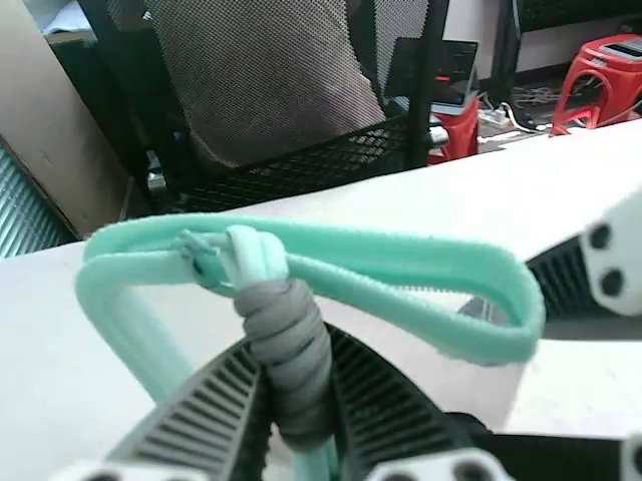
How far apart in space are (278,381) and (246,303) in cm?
1.9

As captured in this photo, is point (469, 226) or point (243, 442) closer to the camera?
point (243, 442)

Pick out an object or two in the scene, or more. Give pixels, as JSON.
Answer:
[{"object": "pouch", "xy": [401, 263]}]

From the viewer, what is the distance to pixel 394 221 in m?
0.41

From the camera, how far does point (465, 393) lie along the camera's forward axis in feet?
0.95

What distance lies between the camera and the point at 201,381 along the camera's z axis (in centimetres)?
10.2

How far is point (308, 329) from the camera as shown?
108 millimetres

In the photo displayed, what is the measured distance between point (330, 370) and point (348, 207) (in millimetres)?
328

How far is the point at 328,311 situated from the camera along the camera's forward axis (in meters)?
0.34

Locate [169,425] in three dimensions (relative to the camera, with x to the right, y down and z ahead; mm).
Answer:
(-27, 37, 89)

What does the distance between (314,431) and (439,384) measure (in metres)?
0.22

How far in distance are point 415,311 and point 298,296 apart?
3.2 centimetres

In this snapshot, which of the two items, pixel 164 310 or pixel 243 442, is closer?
pixel 243 442

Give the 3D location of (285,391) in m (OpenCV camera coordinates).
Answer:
(-0.006, 0.036, 0.106)

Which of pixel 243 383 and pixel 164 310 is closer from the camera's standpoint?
pixel 243 383

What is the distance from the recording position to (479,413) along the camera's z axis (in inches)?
11.11

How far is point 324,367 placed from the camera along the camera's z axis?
0.11 metres

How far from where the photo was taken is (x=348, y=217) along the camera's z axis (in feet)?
1.38
